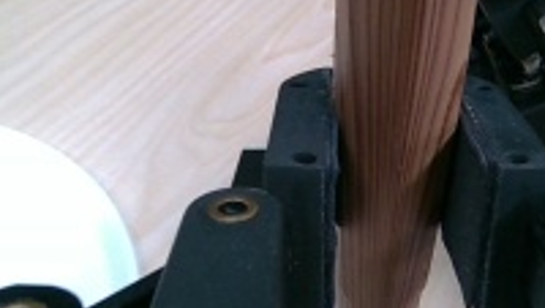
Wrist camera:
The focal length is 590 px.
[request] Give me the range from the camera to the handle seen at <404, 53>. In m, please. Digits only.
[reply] 0.084
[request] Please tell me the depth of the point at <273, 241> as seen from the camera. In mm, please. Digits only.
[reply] 72
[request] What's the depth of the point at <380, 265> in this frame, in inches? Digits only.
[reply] 4.4
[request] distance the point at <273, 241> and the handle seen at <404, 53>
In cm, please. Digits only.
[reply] 3.4
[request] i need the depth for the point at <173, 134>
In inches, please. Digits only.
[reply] 13.8
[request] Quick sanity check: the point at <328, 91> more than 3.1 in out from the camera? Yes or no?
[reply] Yes.
